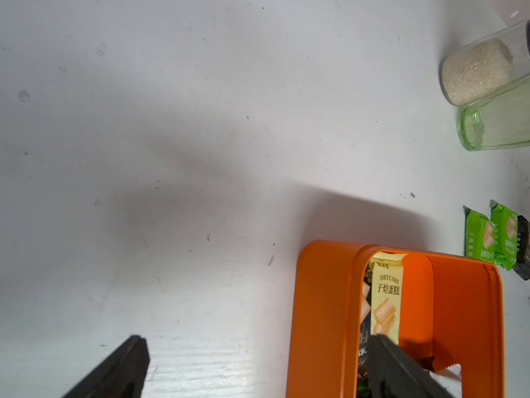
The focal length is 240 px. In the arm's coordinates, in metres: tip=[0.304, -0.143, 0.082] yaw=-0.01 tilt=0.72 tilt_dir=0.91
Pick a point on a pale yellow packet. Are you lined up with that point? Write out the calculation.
Pale yellow packet: pixel (387, 265)
Going straight down, the gripper lands at: (208, 299)
Offset right in the image ≈ 0.153 m
Offset up in the image ≈ 0.013 m
Image right, in the arm's axes = (cos(yaw), sin(yaw)) = (cos(-0.01), sin(-0.01)) = (1.000, -0.010)
Image up, in the arm's axes = (-sin(yaw), cos(yaw)) = (0.010, 1.000)
Move = offset right * image right + offset up * image up = 0.153 * (1.000, -0.010) + 0.013 * (0.010, 1.000) = (0.153, 0.011) m
New position = tip + move = (0.304, -0.143) + (0.153, 0.011) = (0.457, -0.132) m
Distance to move = sqrt(0.153^2 + 0.011^2) = 0.153 m
Lined up (within 0.02 m)? 0.153 >= 0.02, so no
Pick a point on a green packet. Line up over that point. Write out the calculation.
Green packet: pixel (505, 218)
Going straight down, the gripper lands at: (208, 299)
Offset right in the image ≈ 0.408 m
Offset up in the image ≈ 0.055 m
Image right, in the arm's axes = (cos(yaw), sin(yaw)) = (cos(-0.01), sin(-0.01)) = (1.000, -0.010)
Image up, in the arm's axes = (-sin(yaw), cos(yaw)) = (0.010, 1.000)
Move = offset right * image right + offset up * image up = 0.408 * (1.000, -0.010) + 0.055 * (0.010, 1.000) = (0.409, 0.051) m
New position = tip + move = (0.304, -0.143) + (0.409, 0.051) = (0.713, -0.092) m
Distance to move = sqrt(0.409^2 + 0.051^2) = 0.412 m
Lined up before moving (within 0.02 m)? 0.412 >= 0.02, so no
